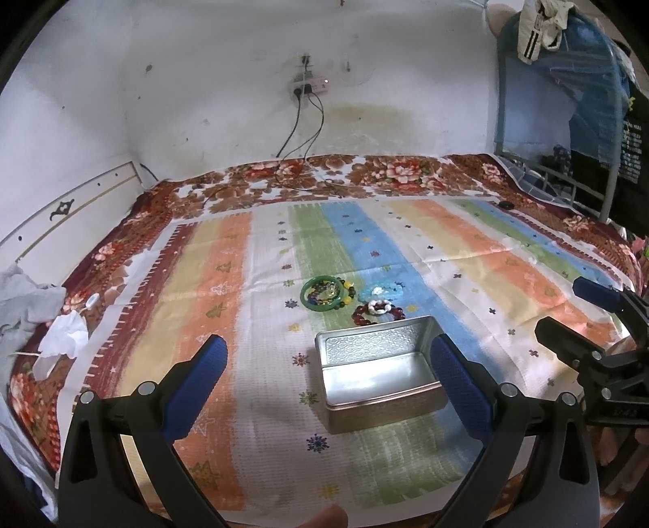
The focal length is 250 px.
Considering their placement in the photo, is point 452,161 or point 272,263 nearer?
point 272,263

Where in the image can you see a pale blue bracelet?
(381, 291)

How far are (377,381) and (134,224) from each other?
94.4cm

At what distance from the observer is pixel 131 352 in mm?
286

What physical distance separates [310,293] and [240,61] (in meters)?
1.174

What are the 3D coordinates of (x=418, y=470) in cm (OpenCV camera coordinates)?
(9.2, 20.6, 18.1)

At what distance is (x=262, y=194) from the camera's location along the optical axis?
913 millimetres

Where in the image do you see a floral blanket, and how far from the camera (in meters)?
[365, 175], 1.036 meters

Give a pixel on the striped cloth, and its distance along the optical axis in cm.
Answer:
(467, 260), 50.7 cm

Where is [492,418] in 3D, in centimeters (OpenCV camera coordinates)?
(5.0, 4.6, 5.4)

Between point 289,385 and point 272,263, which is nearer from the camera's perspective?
point 289,385

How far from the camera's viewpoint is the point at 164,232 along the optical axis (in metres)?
0.676

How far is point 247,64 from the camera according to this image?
84.8cm

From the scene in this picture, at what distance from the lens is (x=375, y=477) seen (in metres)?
0.179

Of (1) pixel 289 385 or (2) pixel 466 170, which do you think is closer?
(1) pixel 289 385

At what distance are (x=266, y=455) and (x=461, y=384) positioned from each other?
22.1 centimetres

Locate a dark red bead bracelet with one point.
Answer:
[377, 314]

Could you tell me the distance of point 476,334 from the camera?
31.9cm

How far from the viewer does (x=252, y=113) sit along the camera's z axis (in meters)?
0.992

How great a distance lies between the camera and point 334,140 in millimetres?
1126

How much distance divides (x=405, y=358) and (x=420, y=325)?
0.053m
